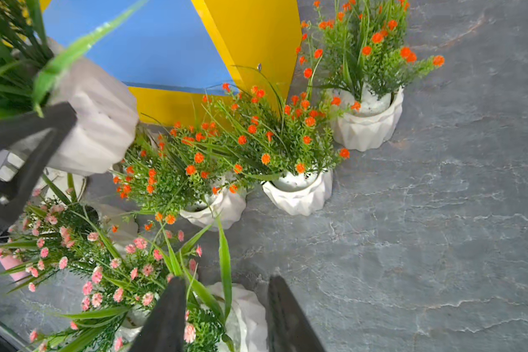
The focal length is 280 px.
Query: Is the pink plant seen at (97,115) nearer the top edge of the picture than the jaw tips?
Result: yes
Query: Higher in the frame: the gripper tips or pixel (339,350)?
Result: the gripper tips
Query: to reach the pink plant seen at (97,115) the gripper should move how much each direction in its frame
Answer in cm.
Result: 9.9 to the left, then 0.2 up, then 14.0 forward
